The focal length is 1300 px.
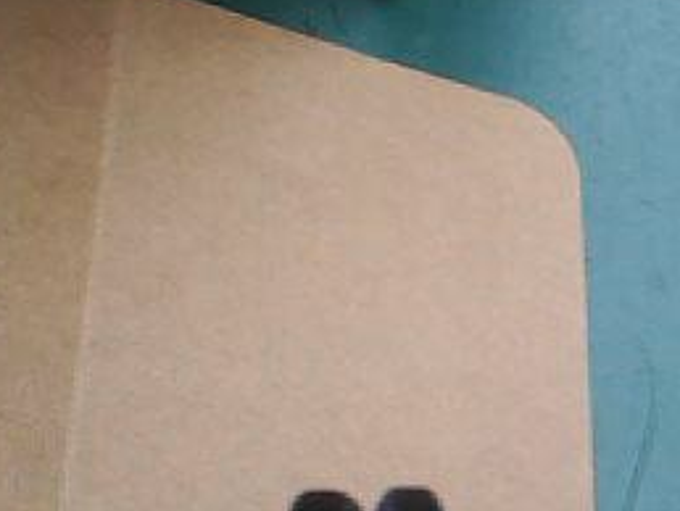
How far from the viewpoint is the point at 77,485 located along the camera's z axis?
0.24 metres

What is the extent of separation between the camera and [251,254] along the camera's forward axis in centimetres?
26.2

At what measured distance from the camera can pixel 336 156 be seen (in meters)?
0.27

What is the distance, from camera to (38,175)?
0.27m

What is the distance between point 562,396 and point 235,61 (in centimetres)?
9.9

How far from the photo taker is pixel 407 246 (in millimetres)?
262

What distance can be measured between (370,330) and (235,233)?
34mm

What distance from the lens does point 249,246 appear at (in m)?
0.26

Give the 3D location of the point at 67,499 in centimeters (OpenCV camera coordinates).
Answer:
(-5.1, 4.5, 24.3)

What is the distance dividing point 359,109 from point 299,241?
0.107 feet

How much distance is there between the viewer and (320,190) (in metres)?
0.27

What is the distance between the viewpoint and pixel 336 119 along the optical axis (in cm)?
27.3

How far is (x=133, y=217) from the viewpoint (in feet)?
0.87

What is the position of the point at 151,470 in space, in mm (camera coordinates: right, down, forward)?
(-35, 40, 245)

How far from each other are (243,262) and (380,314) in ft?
0.10

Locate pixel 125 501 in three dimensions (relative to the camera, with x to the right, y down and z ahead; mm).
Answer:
(-40, 46, 243)

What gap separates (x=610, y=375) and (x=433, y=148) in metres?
0.06

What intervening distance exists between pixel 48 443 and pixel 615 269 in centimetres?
11.6
